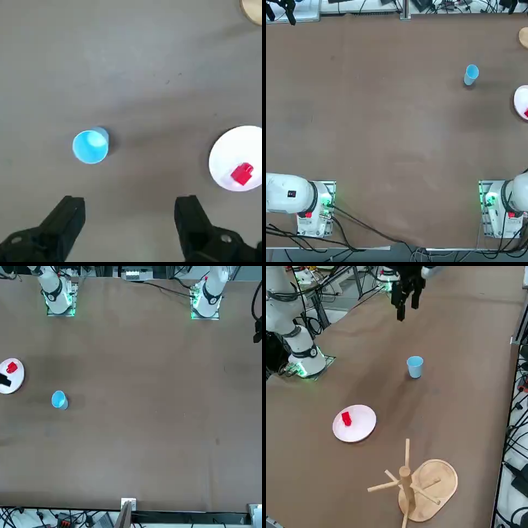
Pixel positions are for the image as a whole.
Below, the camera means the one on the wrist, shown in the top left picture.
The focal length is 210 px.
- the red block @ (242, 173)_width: 5.8 cm.
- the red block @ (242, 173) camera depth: 55.7 cm.
